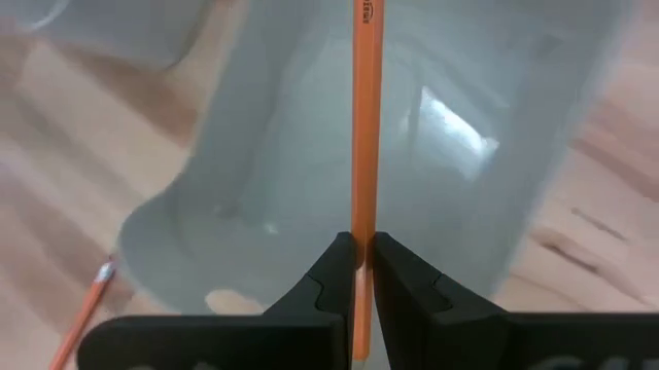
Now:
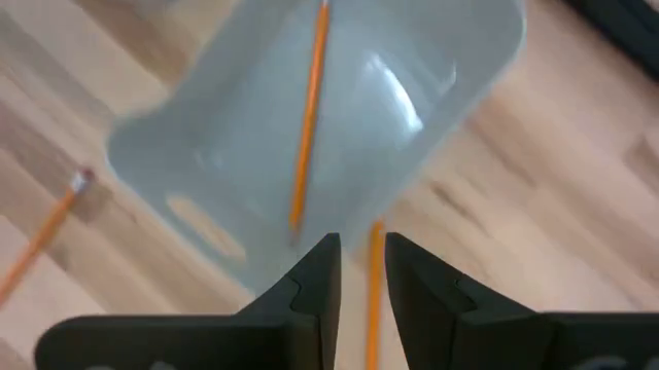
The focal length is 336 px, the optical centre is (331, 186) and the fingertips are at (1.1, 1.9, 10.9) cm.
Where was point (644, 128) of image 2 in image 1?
out of view
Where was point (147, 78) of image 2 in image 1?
[166, 144]
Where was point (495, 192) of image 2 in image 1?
[637, 233]
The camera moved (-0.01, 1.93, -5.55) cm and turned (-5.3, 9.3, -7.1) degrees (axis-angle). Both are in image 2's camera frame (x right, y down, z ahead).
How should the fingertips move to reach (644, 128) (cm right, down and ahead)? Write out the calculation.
Match in image 1: out of view, so can't triangulate
Estimated depth: about 22.3 cm
Right of the camera: about 21.0 cm
Down from the camera: about -3.9 cm
From the fingertips = (right, down, depth) - fingertips = (21.0, -3.9, 22.3) - (1.1, 1.9, 10.9) = (19.9, -5.8, 11.4) cm
Between the fingers? no
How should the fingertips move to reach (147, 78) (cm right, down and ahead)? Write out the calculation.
Match in image 1: (166, 144)
Lens distortion: small
Corrected for the turn = (166, 144) rotated by (5.3, -9.3, 7.1) degrees = (97, 80)
Parallax in x = 97 - 147 = -50 px
Pixels from centre = 97 - 331 = -234 px
Depth = (focal length * move right - pixels from centre * move ahead) / parallax = (336 * (-0.01) - (-234) * (-5.55)) / (-50) = (-3.36 - 1298.7) / (-50) = -1302.06 / (-50) = 26.0 cm
Right of the camera: about -14.4 cm
Down from the camera: about -8.5 cm
From the fingertips = (right, down, depth) - fingertips = (-14.4, -8.5, 26.0) - (1.1, 1.9, 10.9) = (-15.5, -10.4, 15.1) cm
Between the fingers? no
